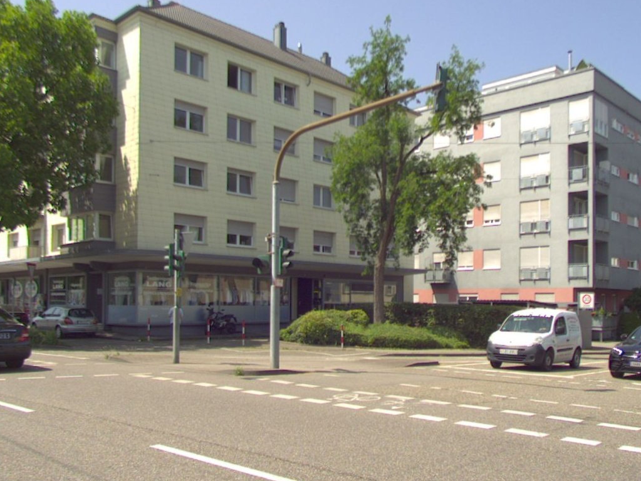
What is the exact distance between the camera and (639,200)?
54.7 metres

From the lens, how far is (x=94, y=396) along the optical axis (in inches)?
451

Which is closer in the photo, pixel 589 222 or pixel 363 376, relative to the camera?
pixel 363 376

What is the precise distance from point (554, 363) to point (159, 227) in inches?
807

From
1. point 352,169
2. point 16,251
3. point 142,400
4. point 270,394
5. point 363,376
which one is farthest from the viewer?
point 16,251

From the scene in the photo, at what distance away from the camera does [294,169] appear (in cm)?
3809

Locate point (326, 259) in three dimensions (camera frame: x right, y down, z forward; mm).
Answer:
(385, 1216, 41059)

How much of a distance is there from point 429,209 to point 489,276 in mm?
25473

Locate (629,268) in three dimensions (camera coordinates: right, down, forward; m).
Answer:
(26.29, 2.29, 52.50)

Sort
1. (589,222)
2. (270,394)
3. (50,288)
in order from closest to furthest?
(270,394) < (50,288) < (589,222)

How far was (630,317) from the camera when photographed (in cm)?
5376

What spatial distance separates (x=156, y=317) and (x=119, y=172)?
24.4 feet

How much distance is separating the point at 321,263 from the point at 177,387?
2664 cm

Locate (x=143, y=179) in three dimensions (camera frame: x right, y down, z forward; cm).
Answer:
(-861, -285, 3090)

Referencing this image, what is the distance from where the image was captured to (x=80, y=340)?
1115 inches

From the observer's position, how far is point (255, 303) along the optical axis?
35084mm

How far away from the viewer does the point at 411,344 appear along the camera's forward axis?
26.9 meters

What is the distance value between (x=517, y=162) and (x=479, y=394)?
42355 millimetres

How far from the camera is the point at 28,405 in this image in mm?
10176

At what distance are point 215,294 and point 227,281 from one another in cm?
576

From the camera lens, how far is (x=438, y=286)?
54876 millimetres

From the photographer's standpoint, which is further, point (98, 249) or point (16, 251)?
point (16, 251)

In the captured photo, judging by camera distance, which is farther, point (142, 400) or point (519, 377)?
point (519, 377)
